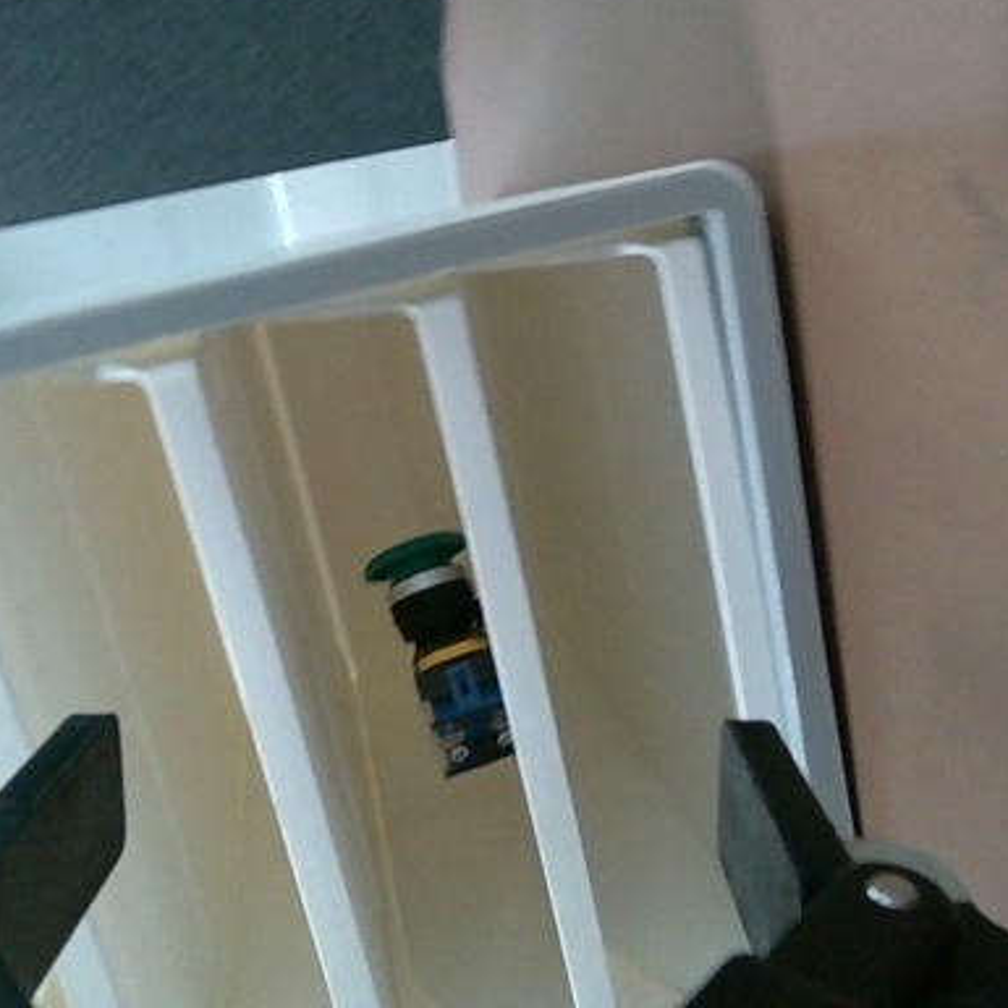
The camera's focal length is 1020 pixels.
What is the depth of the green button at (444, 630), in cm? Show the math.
Actual size ≈ 7.8 cm
Opposite edges: (408, 540), (496, 761)
Apparent size = sqrt((496 - 408)^2 + (761 - 540)^2) = 238 px
Distance from the camera = focal length * actual size / apparent size = 1020 * 7.8 / 238 = 33.4 cm
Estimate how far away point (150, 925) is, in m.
0.335
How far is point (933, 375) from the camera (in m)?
0.215
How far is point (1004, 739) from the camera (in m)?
0.219
